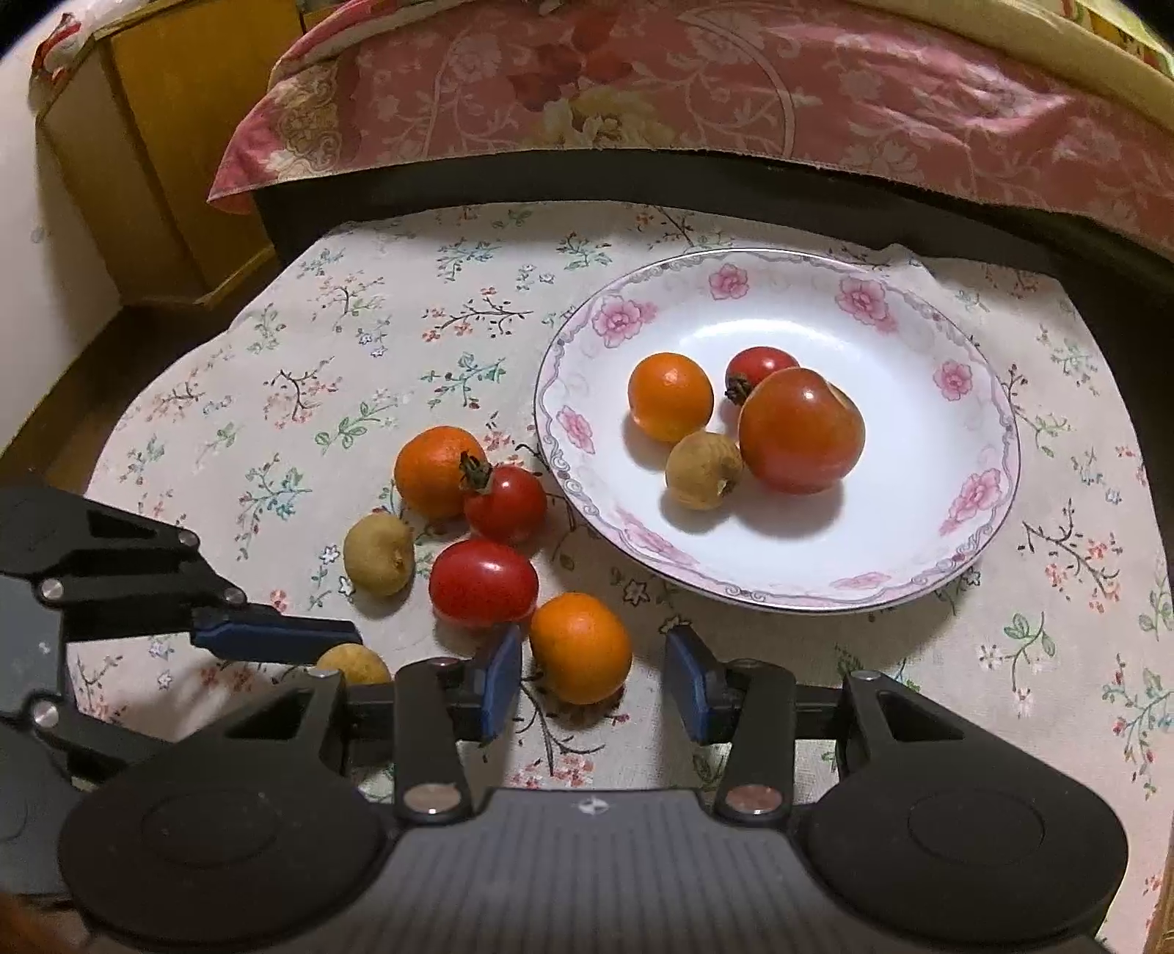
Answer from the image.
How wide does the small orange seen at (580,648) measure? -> 2.7 cm
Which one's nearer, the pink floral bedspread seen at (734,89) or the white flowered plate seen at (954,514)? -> The white flowered plate
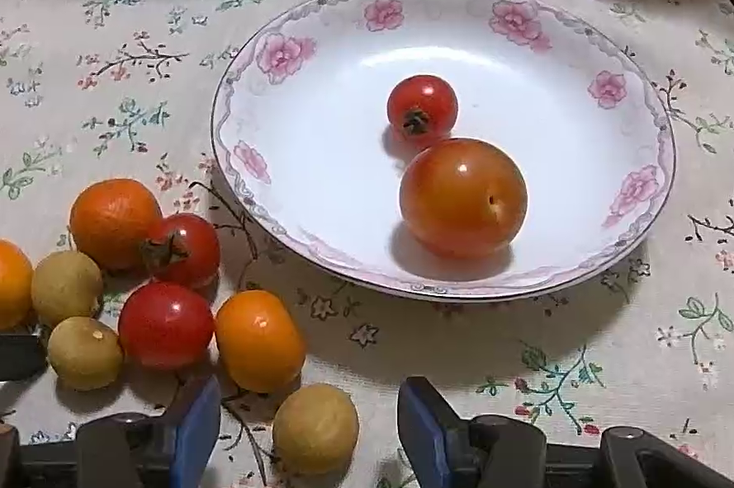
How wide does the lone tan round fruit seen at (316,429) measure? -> 2.4 cm
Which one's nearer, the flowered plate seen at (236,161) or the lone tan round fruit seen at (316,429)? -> The lone tan round fruit
